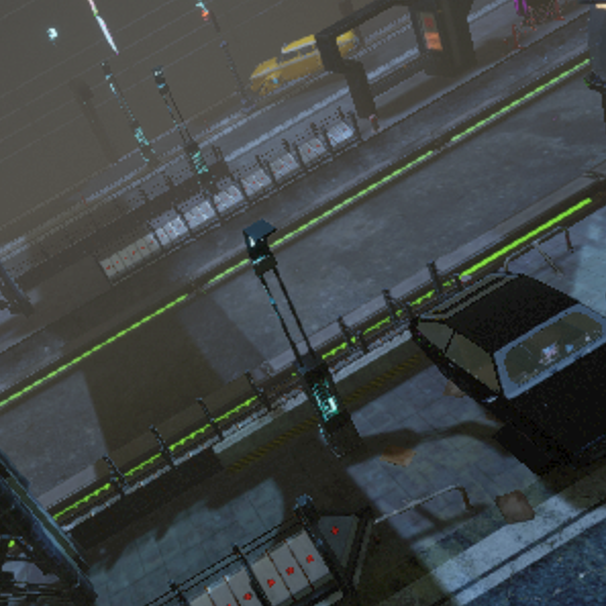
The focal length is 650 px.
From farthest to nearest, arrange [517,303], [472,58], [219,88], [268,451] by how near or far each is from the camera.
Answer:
[219,88] > [472,58] > [268,451] > [517,303]

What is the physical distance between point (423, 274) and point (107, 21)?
79.6 ft

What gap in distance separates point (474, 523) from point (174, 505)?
19.4 feet

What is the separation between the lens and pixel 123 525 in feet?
44.4

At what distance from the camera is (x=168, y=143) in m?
34.1

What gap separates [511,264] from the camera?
1667 cm

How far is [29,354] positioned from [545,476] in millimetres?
17130

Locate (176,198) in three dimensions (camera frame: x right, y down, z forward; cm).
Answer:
(-544, -438, 2689)

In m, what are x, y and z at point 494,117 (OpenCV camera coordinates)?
(6.43, -6.59, 25.08)

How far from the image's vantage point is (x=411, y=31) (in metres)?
33.6

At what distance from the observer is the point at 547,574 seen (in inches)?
417

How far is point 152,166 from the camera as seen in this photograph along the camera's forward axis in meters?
31.6

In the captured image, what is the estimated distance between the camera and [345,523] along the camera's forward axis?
11.7 metres

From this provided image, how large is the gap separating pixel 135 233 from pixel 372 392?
1505cm

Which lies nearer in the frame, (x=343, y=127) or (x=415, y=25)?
(x=343, y=127)

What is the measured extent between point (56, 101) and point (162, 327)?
707 inches

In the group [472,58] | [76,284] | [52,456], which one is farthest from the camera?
[472,58]

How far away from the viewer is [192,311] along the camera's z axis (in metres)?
21.9

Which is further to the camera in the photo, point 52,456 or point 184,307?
point 184,307

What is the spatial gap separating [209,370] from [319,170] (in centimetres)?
964

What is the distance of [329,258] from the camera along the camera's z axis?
21.7m

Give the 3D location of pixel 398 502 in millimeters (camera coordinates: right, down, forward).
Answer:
(1556, 3550, 12240)

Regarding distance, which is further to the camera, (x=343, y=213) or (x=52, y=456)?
(x=343, y=213)
